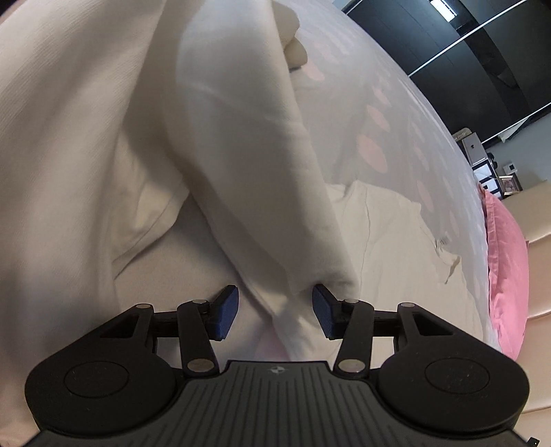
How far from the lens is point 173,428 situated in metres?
0.037

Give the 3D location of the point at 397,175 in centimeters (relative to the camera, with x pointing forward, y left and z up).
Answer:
(38.5, -19.9, 8.9)

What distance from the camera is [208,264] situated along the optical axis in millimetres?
157

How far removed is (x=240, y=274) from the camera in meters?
0.155

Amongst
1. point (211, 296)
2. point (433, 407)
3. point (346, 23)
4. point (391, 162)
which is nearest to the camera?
point (433, 407)

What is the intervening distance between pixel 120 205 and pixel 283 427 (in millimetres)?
138

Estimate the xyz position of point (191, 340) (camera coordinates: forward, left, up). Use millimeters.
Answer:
(71, 26, -34)

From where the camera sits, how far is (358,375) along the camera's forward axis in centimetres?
5.6

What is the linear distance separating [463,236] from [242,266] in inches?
25.71

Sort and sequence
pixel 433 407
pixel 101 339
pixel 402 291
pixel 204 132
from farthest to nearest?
pixel 402 291 > pixel 204 132 > pixel 101 339 > pixel 433 407

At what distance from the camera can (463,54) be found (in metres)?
1.319

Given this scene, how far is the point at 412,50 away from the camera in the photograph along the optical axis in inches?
60.79

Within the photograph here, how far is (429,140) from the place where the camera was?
67.6 centimetres

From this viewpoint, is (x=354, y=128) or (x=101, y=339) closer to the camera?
(x=101, y=339)

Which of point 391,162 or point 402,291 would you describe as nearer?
point 402,291

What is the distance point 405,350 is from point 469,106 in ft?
8.392

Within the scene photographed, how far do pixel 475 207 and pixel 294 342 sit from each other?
107.4 cm

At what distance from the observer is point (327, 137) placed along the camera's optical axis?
292 millimetres

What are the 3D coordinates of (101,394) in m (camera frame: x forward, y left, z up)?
(0.040, 0.042, -0.039)

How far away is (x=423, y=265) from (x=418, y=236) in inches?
1.86

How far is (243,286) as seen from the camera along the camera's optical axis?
16.2 cm

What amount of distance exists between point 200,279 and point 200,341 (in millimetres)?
84
